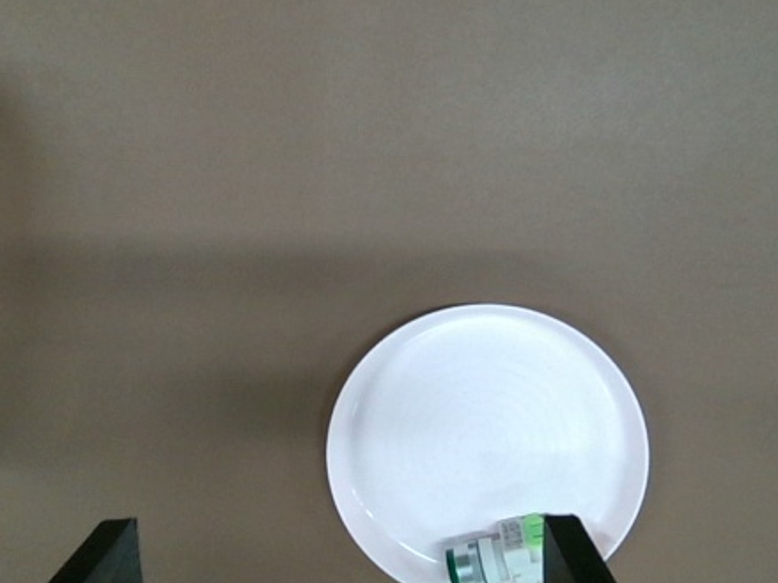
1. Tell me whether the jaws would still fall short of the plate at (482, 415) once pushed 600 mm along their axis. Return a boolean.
false
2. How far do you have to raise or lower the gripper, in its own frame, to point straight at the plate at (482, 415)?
down by 48 mm
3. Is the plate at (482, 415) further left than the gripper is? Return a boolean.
false
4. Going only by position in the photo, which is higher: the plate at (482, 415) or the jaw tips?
the plate at (482, 415)
